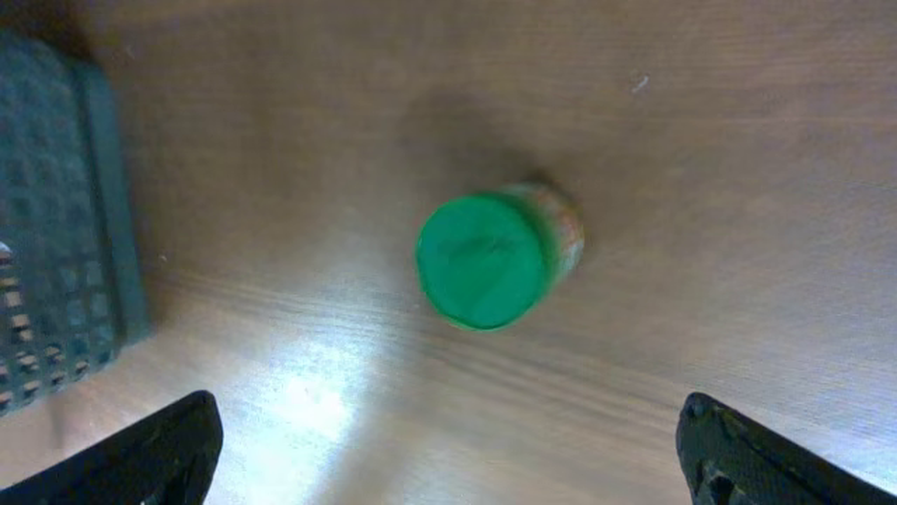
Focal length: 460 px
Would the tool's pointing direction hit within 0.01 m of the green-lidded jar seen at (502, 237)?
Answer: no
Camera distance of the green-lidded jar seen at (502, 237)? Answer in metres. Round it. Just the number.
Answer: 0.21
